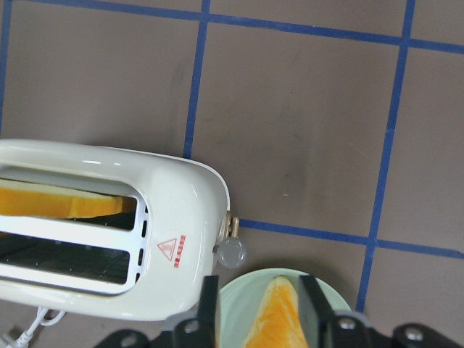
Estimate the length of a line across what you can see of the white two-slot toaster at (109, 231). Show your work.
Real size ≈ 13.1 cm
Edges: (100, 315), (118, 149)
Size in pixels = √((118 − 100)² + (315 − 149)²) = 167 px
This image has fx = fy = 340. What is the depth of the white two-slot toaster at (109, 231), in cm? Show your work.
Depth = focal length × real size / size in pixels = 340 × 13.1 / 167 = 26.7 cm
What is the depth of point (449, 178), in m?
0.401
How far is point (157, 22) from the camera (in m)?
0.402
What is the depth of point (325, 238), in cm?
41.4
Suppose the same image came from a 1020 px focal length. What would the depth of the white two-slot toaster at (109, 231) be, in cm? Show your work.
Depth = focal length × real size / size in pixels = 1020 × 13.1 / 167 = 80.0 cm
